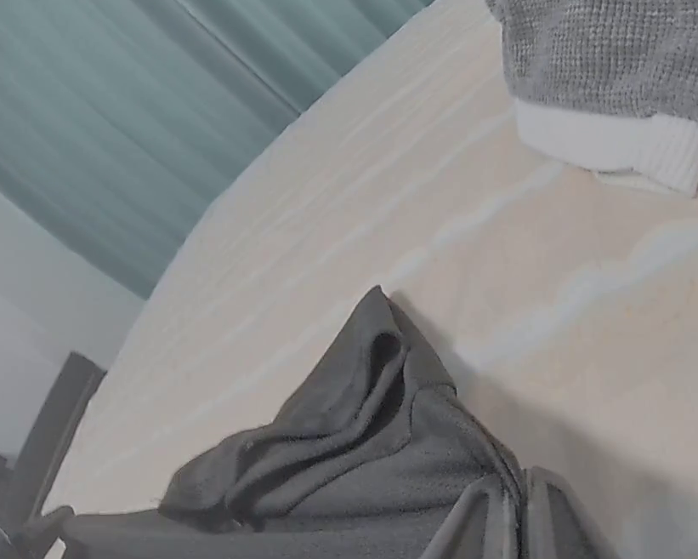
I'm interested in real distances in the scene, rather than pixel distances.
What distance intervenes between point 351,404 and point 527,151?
0.470 ft

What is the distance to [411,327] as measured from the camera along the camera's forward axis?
181 millimetres

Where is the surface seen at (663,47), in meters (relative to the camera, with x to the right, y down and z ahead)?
(0.102, -0.081, 0.111)

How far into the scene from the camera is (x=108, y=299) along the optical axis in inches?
96.97

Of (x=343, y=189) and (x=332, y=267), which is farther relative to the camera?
(x=343, y=189)

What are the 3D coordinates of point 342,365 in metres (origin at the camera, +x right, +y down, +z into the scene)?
(-0.004, 0.036, 0.190)

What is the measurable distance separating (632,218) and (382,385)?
0.110 m

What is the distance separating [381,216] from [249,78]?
1.487 meters

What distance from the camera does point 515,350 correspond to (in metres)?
0.137

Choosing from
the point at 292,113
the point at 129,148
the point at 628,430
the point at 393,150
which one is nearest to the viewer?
the point at 628,430

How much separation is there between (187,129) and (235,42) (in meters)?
0.443

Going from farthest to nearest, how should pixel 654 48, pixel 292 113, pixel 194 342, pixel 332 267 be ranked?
pixel 292 113 → pixel 194 342 → pixel 332 267 → pixel 654 48

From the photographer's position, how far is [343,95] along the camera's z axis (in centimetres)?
80.4

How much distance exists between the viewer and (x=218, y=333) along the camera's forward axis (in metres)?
0.442

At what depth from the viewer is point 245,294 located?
44.6 centimetres

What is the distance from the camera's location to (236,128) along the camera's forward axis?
172.4cm

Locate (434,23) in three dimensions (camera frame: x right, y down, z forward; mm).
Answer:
(116, -412, 639)

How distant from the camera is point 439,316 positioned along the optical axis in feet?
0.591

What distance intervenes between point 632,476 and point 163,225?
2.369 m

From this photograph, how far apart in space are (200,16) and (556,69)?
63.75 inches

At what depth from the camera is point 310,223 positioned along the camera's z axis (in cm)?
41.4

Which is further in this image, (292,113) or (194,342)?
(292,113)

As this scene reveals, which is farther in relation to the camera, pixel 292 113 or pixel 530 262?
pixel 292 113
